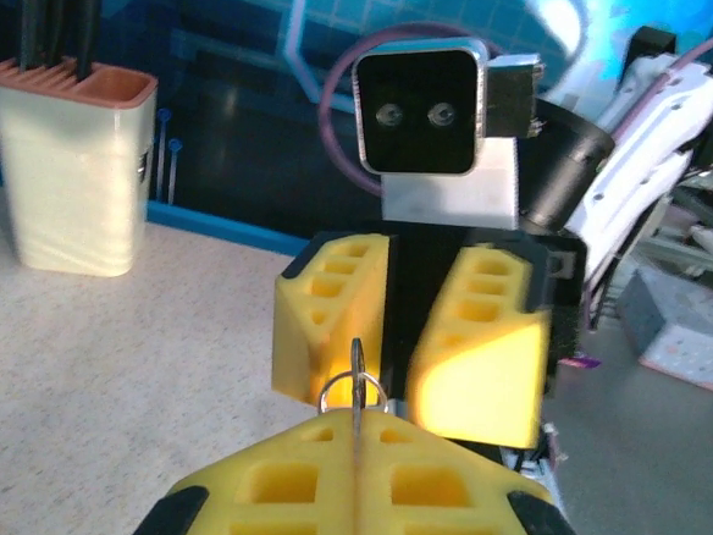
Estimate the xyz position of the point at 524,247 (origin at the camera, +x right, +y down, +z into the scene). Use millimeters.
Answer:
(52, -6, 149)

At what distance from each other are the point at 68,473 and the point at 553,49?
681mm

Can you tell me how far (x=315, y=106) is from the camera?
63.8 centimetres

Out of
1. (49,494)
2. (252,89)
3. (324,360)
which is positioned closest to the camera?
(324,360)

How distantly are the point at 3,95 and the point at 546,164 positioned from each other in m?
0.457

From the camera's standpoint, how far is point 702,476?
0.518 meters

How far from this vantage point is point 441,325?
0.112m

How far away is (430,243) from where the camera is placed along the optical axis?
0.563 feet

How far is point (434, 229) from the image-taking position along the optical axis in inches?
6.73

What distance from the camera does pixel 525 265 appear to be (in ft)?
0.453

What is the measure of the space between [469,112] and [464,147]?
0.012 metres

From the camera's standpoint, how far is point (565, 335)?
0.165 metres

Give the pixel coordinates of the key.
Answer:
(358, 391)

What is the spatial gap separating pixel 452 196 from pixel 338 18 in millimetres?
492

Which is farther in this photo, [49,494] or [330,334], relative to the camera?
[49,494]

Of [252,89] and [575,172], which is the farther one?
[252,89]

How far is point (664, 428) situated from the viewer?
0.570 metres

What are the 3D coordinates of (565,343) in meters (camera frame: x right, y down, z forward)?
(0.073, 0.026, 0.165)
